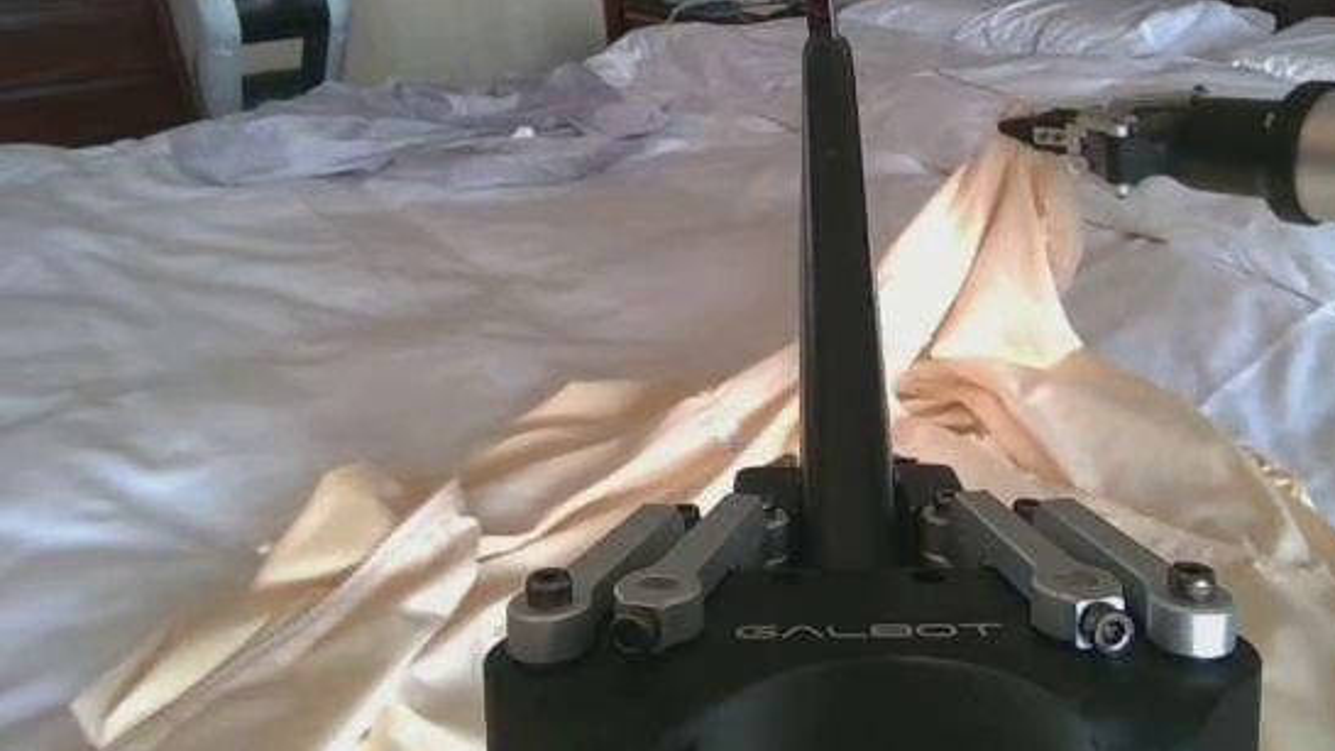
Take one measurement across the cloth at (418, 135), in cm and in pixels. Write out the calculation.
True size ≈ 61.9 cm
Edges: (175, 155), (665, 116)
Apparent size = √((665 − 175)² + (155 − 116)²) = 492 px
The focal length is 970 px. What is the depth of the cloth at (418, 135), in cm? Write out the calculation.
Depth = focal length × true size / apparent size = 970 × 61.9 / 492 = 122.0 cm
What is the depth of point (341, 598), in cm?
45.9
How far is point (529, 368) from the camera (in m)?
0.71
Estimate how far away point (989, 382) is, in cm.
62.3
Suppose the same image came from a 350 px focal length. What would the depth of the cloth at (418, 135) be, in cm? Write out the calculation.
Depth = focal length × true size / apparent size = 350 × 61.9 / 492 = 44.0 cm
